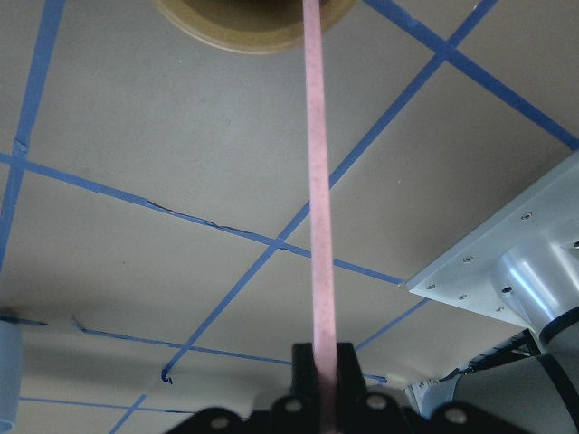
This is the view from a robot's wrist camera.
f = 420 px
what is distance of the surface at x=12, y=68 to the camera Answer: Close to 275mm.
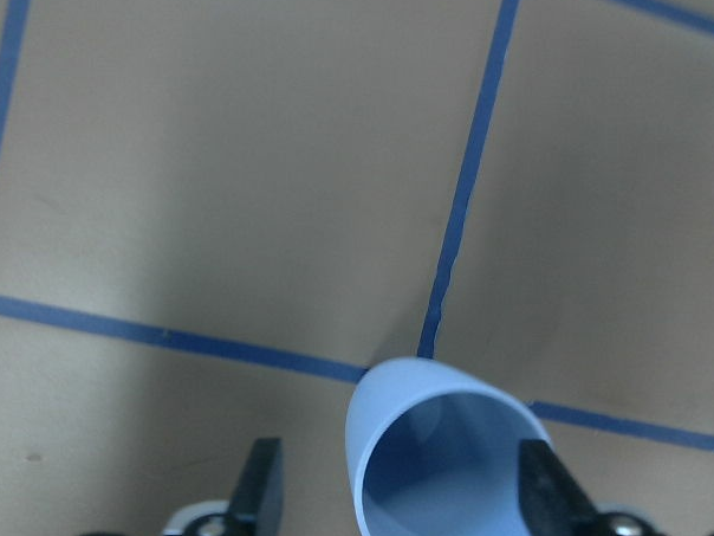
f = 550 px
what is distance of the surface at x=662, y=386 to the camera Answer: Close to 333mm.
